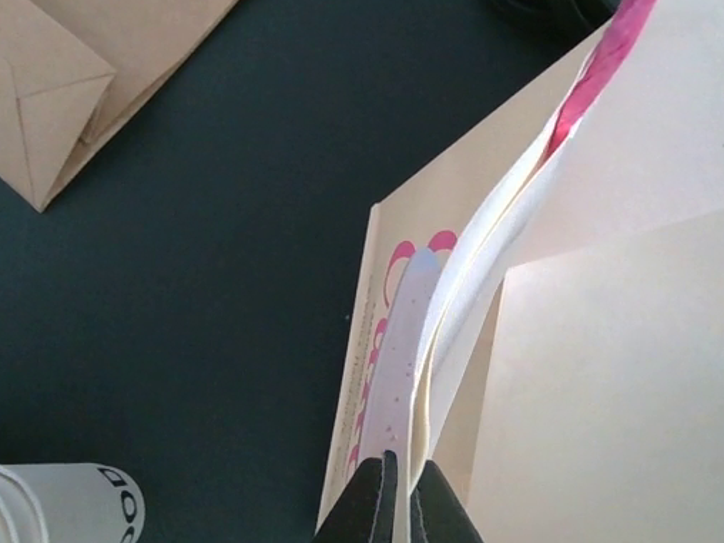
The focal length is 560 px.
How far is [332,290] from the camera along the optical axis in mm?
371

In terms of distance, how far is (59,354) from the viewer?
386 millimetres

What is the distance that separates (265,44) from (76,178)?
168 millimetres

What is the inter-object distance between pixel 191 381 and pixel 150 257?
91mm

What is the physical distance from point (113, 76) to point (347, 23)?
0.17 metres

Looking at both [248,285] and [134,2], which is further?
[134,2]

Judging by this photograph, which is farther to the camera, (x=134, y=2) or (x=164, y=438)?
(x=134, y=2)

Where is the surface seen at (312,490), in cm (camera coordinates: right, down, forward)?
(-3.0, 13.6, 34.3)

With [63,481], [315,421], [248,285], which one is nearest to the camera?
[63,481]

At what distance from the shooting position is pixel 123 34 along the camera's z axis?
0.43 metres

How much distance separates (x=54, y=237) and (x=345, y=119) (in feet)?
0.73

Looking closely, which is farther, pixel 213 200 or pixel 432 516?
pixel 213 200

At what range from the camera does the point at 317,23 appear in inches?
16.48

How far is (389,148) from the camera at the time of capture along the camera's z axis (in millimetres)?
388

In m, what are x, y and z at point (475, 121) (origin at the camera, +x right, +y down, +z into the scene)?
(0.078, -0.103, 0.384)

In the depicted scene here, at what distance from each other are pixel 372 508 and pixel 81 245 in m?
0.39

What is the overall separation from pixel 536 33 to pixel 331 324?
0.25 m

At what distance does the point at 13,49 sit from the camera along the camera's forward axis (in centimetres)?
41.1

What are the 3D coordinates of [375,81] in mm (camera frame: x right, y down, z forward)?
(10, -134, 401)

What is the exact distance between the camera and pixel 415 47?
403 mm

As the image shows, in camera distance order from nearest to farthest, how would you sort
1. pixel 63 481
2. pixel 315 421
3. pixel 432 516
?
1. pixel 432 516
2. pixel 63 481
3. pixel 315 421

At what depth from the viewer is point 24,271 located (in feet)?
1.32

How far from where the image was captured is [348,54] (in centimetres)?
40.9
